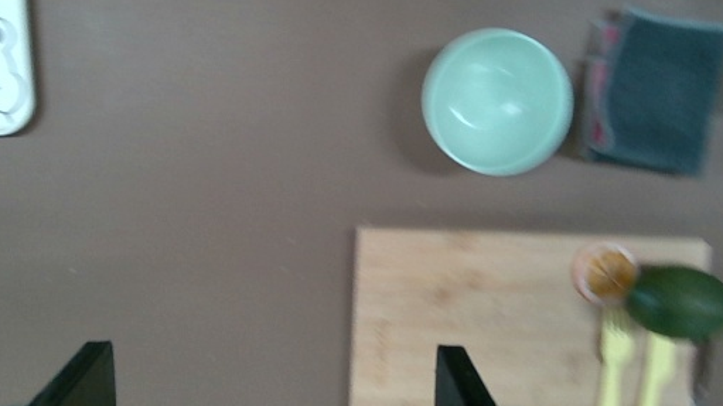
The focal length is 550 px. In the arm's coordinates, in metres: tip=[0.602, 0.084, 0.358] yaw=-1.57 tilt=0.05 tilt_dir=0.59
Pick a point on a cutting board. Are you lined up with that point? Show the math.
Cutting board: at (493, 294)
Spot straight below the gripper: (312, 194)
Offset right in the picture ≈ 0.171 m
Offset up in the picture ≈ -0.096 m
Picture right, in the arm's axes = (cos(yaw), sin(yaw)) = (cos(-1.57), sin(-1.57)) = (0.001, -1.000)
Picture up, in the arm's axes = (-sin(yaw), cos(yaw)) = (1.000, 0.001)
Move = offset right × picture right + offset up × picture up = 0.171 × (0.001, -1.000) + (-0.096) × (1.000, 0.001) = (-0.096, -0.171) m
New position = tip + move = (0.602, 0.084) + (-0.096, -0.171) = (0.506, -0.087) m
Distance to move = √((-0.096)² + (-0.171)²) = 0.196 m
Lined up (within 0.02 m)? 0.196 ≥ 0.02, so no
